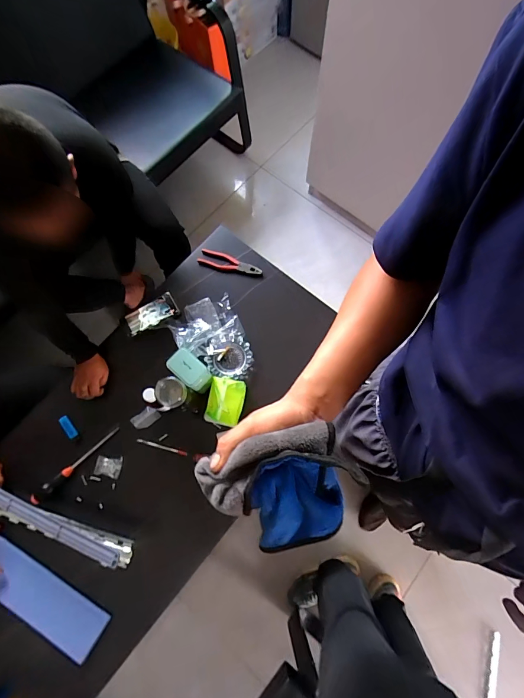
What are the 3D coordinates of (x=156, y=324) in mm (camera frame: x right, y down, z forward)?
(-304, -71, 1009)

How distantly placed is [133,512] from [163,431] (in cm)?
21.0

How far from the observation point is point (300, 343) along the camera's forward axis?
3.555ft

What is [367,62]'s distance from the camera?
1252 mm

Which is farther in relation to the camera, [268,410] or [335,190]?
[335,190]

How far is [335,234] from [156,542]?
4.487 ft

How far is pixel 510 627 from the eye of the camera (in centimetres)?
116.9

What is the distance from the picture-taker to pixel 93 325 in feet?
5.20

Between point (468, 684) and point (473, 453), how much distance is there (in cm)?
144.4

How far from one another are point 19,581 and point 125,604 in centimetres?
25.7

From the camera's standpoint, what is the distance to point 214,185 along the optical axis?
5.358 feet

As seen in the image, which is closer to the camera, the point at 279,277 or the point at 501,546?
the point at 501,546

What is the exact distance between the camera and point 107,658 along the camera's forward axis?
0.81 m

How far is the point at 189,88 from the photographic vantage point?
1.55m

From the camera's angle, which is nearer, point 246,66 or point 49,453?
point 49,453

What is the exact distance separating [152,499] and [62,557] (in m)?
0.24

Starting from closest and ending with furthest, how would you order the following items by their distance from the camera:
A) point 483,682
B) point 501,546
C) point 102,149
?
point 501,546 < point 102,149 < point 483,682

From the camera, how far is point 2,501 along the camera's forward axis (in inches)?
32.82

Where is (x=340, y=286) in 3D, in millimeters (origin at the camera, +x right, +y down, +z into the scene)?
(367, -290, 1576)

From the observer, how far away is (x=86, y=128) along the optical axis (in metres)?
0.85

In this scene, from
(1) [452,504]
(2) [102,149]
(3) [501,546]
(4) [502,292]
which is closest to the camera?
(4) [502,292]

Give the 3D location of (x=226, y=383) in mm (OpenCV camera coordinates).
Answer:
(-90, 90, 901)

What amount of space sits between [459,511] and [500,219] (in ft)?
0.93
